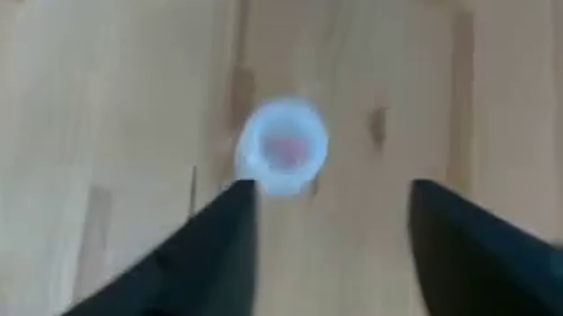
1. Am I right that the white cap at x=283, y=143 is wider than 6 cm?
No.
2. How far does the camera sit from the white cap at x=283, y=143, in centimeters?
26.7 cm.
